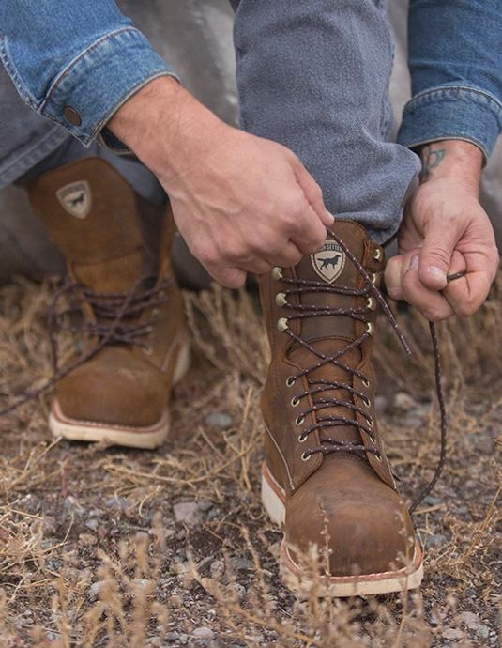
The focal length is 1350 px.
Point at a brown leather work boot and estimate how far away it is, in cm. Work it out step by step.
Location: (331, 424)
Opposite edges: (334, 226), (348, 595)
Apparent size = √((348 − 334)² + (595 − 226)²) = 369 px
True size ≈ 32.1 cm
Distance = focal length × true size / apparent size = 1350 × 32.1 / 369 = 117.4 cm
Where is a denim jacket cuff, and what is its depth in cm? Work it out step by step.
Location: (101, 82)
Opposite edges: (55, 122), (148, 42)
Apparent size = √((148 − 55)² + (122 − 42)²) = 123 px
True size ≈ 9.8 cm
Distance = focal length × true size / apparent size = 1350 × 9.8 / 123 = 107.6 cm
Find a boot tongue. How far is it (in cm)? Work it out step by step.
Location: (332, 326)
Opposite edges: (330, 455), (336, 223)
Apparent size = √((336 − 330)² + (455 − 223)²) = 232 px
True size ≈ 20.6 cm
Distance = focal length × true size / apparent size = 1350 × 20.6 / 232 = 119.9 cm
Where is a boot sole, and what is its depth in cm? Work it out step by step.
Location: (333, 582)
Opposite edges: (262, 500), (414, 588)
Apparent size = √((414 − 262)² + (588 − 500)²) = 176 px
True size ≈ 13.8 cm
Distance = focal length × true size / apparent size = 1350 × 13.8 / 176 = 105.9 cm
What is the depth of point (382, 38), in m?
1.223
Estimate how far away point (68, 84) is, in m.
1.086
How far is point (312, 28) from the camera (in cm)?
117.3
